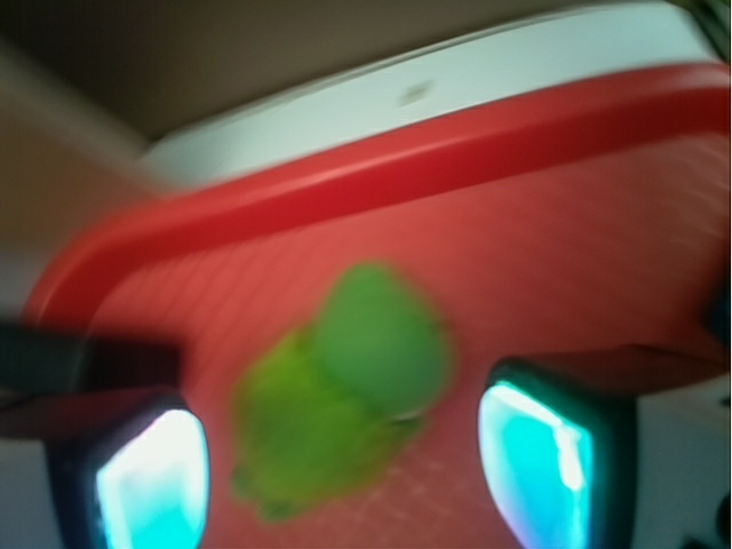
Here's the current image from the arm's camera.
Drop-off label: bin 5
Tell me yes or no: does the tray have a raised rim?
Yes, the tray has a raised rim.
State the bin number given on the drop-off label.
The drop-off label gives bin 5.
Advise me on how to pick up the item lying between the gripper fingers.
Close the fingers gently around its middle and lift slowly, since it looks soft.
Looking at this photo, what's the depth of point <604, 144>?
~10.5 centimeters
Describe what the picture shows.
A blurry close-up shows a soft-looking object in two shades of green lying in a red tray, with two gripper fingers that have glowing bluish pads in the foreground.
